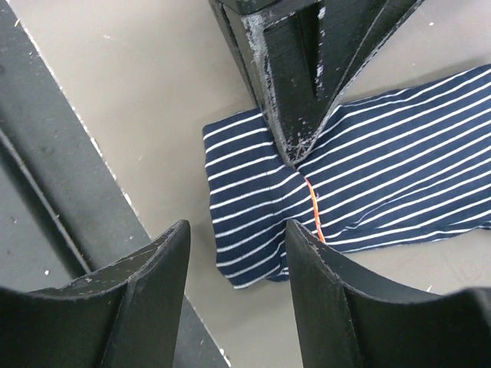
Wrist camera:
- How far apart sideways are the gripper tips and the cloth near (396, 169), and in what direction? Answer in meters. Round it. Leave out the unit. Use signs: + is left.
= -0.09
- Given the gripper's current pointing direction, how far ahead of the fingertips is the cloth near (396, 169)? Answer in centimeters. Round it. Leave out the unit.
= 3
